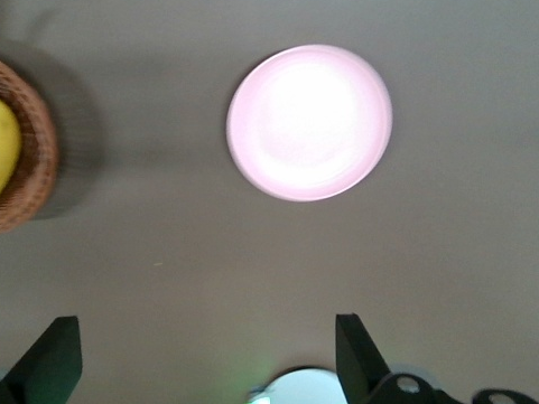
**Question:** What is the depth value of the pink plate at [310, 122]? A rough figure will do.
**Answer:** 54 centimeters

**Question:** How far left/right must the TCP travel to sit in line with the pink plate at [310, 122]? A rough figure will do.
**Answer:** 11 centimeters to the right

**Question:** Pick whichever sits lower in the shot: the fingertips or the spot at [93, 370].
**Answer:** the spot at [93, 370]

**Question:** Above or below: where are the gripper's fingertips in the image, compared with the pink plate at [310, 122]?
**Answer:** below

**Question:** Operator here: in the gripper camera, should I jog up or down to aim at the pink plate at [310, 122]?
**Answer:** up

